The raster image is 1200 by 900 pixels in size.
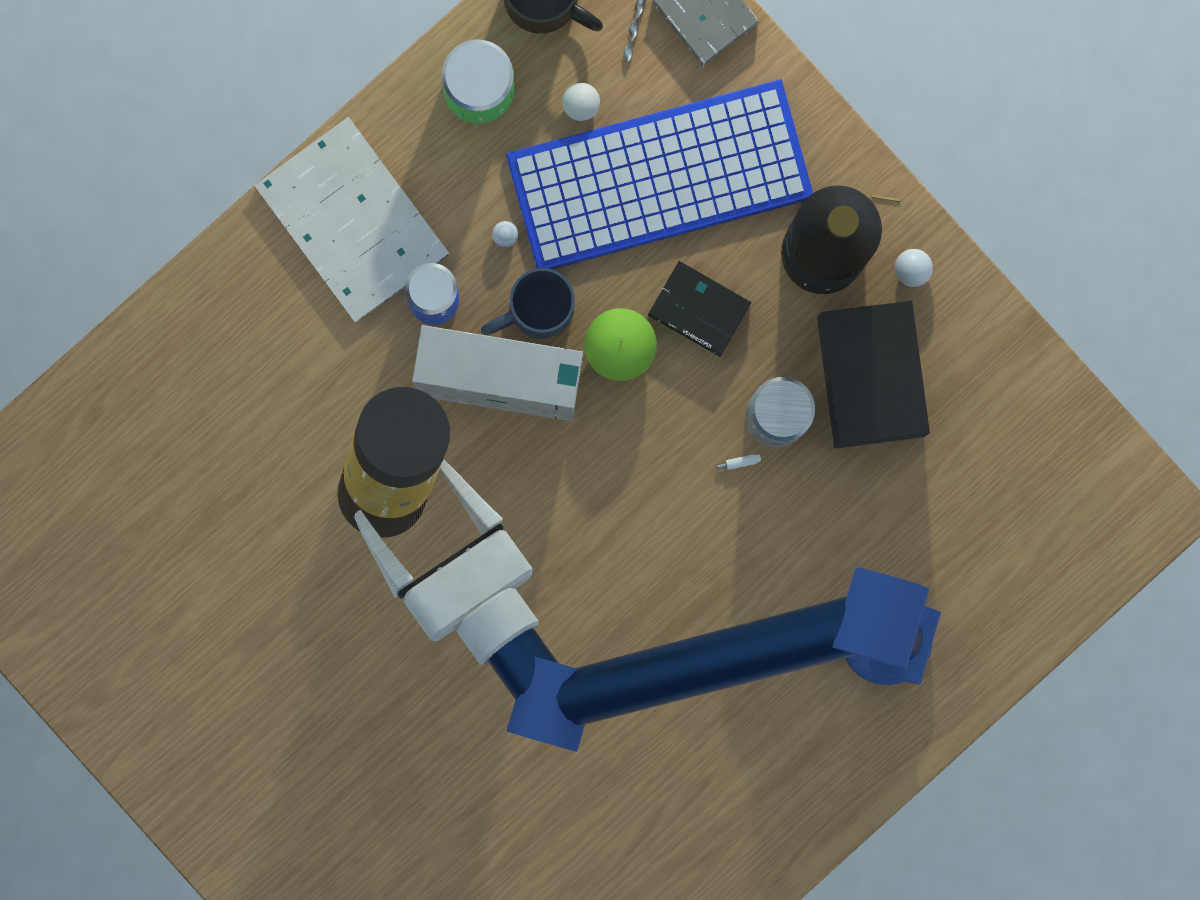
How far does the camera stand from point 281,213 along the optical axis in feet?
14.958

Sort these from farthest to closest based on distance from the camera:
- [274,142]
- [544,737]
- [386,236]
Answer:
[274,142]
[386,236]
[544,737]

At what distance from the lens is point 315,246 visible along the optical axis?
455.8 cm

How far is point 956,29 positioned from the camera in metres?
5.525

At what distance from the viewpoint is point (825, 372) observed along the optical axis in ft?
14.937

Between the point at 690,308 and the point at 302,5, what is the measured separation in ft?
3.788

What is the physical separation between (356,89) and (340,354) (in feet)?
3.311

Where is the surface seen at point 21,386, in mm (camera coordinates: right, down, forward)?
(-729, -80, 5482)

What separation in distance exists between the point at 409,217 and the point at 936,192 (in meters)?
1.142

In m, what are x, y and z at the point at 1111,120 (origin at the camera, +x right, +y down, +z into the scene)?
(0.650, -0.418, 5.521)

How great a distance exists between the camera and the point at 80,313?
548.8cm

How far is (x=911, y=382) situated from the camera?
4.502 m

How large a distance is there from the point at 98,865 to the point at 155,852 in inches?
2.88

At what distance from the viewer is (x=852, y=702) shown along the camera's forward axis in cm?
455.3

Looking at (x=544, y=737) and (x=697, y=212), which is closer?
(x=544, y=737)

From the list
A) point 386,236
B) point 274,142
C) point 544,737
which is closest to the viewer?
point 544,737

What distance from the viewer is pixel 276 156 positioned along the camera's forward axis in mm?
5503

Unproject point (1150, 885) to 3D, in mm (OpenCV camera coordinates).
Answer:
(692, 548, 5468)

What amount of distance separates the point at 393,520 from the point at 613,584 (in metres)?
0.394

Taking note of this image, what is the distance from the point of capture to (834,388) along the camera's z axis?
14.764ft

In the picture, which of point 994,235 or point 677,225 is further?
point 994,235

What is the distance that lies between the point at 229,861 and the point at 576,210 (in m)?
0.771
